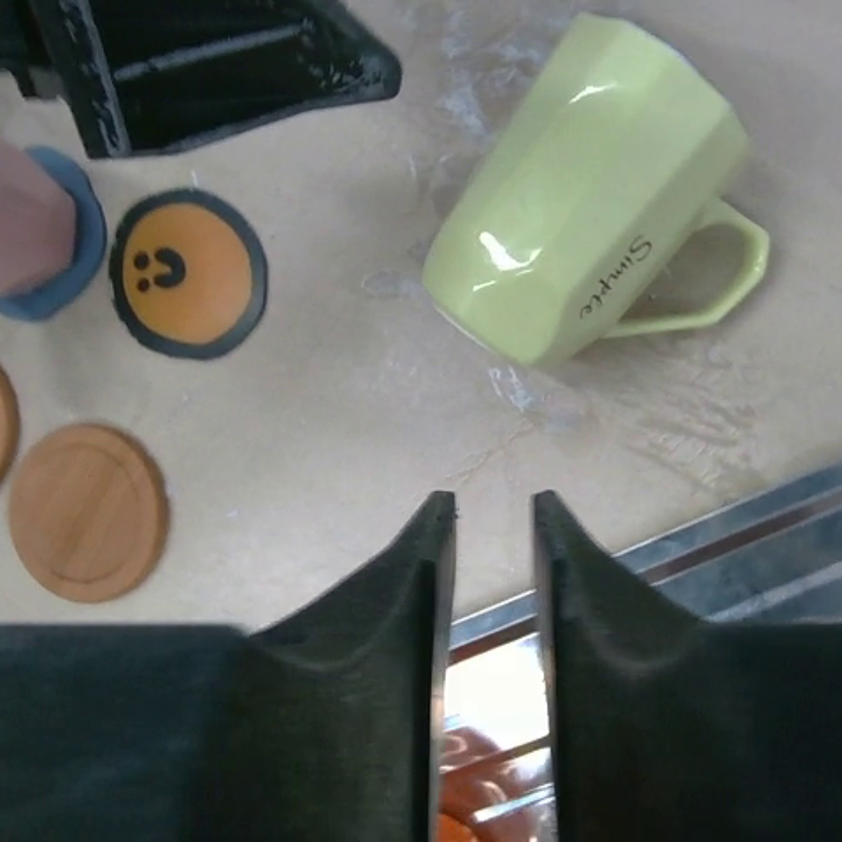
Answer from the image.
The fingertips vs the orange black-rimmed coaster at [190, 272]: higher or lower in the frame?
Lower.
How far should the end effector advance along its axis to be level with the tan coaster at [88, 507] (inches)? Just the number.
4.1
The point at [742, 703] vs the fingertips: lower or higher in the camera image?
Lower.
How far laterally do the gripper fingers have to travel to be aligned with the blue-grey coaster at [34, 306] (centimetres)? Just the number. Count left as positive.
+24.1
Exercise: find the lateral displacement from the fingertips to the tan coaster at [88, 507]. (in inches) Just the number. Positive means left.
+8.1
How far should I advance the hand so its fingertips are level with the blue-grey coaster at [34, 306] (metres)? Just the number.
0.192
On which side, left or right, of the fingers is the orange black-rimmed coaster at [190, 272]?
left
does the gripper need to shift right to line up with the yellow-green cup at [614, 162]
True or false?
True.
